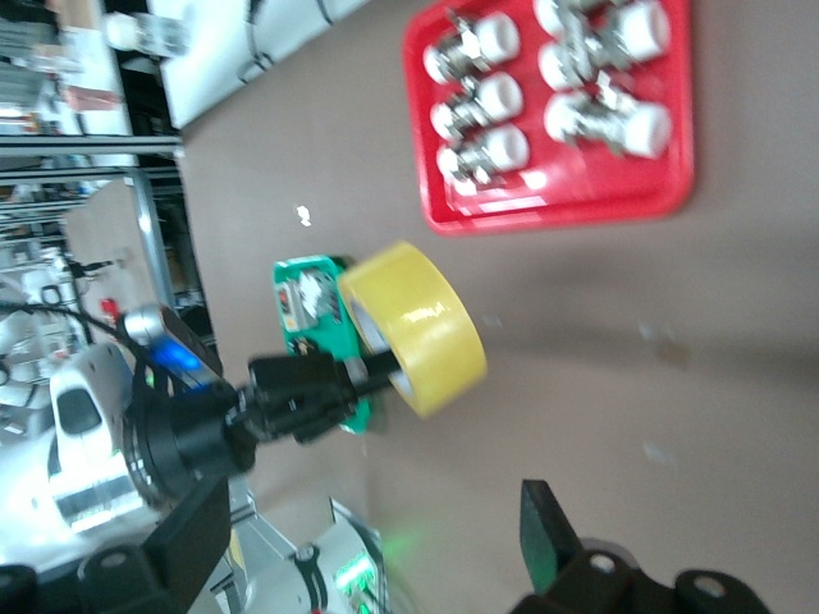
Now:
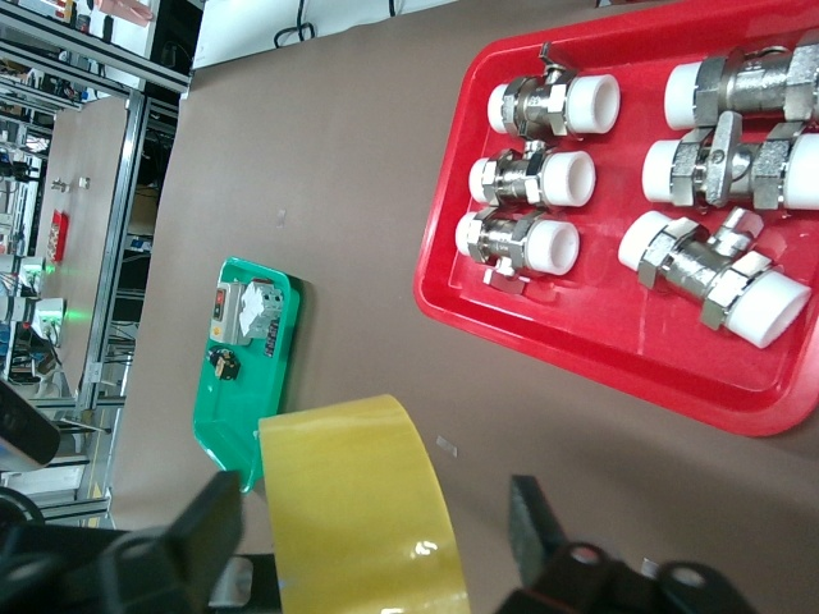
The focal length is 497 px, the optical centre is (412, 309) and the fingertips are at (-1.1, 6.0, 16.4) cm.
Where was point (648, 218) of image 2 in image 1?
[557, 102]
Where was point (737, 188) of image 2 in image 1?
[600, 61]
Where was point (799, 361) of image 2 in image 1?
[672, 156]
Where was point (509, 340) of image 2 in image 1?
[504, 225]
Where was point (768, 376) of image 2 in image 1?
[667, 174]
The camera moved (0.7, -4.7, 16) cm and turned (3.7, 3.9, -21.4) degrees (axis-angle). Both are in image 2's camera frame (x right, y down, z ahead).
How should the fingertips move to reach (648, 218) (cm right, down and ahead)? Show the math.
Match in image 1: (557, 102)
Lens distortion: small
With the camera's turn undone = (557, 102) rotated by (-3.7, -3.9, 21.4) degrees = (576, 200)
Disparity in x = 576 - 648 = -72 px
Pixels from centre = 576 - 412 = 164 px
Depth = (focal length · move right - pixels from centre · move ahead) / disparity = (497 · 0.7 - 164 · 16) / (-72) = (347.9 - 2624) / (-72) = -2276.1 / (-72) = 31.6 cm
Right of the camera = (x - centre x) · depth / focal length = (648 - 412) · 31.6 / 497 = 15.0 cm
Down from the camera = (y - centre y) · depth / focal length = (218 - 309) · 31.6 / 497 = -5.8 cm
From the fingertips = (right, down, depth) - fingertips = (15.0, -5.8, 31.6) - (-1.1, 6.0, 16.4) = (16.1, -11.8, 15.2) cm
Is that point where the fingertips would close? no
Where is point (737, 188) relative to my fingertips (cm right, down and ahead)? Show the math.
Match in image 1: (600, 61)
Lens distortion: small
With the camera's turn undone = (600, 61) rotated by (-3.7, -3.9, 21.4) degrees = (626, 180)
Disparity in x = 626 - 737 = -111 px
Pixels from centre = 626 - 412 = 214 px
Depth = (focal length · move right - pixels from centre · move ahead) / disparity = (497 · 0.7 - 214 · 16) / (-111) = (347.9 - 3424) / (-111) = -3076.1 / (-111) = 27.7 cm
Right of the camera ≈ 18.4 cm
Down from the camera ≈ -6.8 cm
From the fingertips = (right, down, depth) - fingertips = (18.4, -6.8, 27.7) - (-1.1, 6.0, 16.4) = (19.5, -12.8, 11.3) cm
Is that point where the fingertips would close? no
